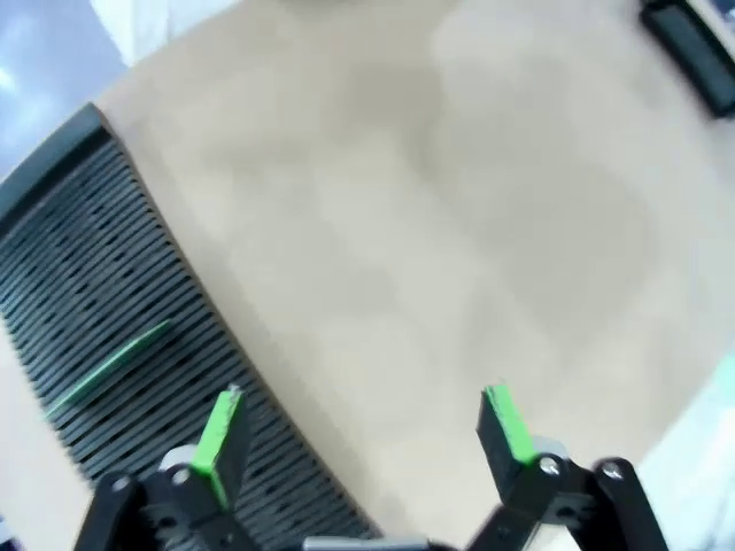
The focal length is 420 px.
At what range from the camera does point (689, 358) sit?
1.075ft

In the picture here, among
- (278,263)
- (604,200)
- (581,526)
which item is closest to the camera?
(581,526)

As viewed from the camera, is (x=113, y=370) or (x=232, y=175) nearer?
(x=113, y=370)

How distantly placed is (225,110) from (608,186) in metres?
0.354

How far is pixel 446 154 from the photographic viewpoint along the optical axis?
33.2 centimetres

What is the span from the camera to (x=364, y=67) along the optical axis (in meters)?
0.337

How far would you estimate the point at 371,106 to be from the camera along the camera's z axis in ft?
1.090

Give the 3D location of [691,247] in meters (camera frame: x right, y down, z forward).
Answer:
(0.342, -0.036, 0.342)

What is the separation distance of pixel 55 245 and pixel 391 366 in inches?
11.49

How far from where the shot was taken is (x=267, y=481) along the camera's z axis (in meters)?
0.268

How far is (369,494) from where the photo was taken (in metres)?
0.293

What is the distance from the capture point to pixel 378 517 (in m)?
0.291

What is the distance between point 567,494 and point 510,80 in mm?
364

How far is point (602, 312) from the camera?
326mm

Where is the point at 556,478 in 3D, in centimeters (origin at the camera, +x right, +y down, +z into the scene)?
(4.9, 5.1, 9.2)

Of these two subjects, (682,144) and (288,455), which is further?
(682,144)

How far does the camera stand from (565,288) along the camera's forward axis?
0.326 m

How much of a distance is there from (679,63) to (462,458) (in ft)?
1.715

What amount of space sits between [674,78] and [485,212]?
34.9 cm

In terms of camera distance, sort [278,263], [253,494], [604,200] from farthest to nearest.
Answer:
[604,200] → [278,263] → [253,494]

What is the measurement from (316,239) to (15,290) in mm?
272

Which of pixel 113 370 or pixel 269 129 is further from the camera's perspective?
pixel 269 129

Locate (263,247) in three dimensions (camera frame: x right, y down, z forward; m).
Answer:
(-0.079, -0.026, 0.311)
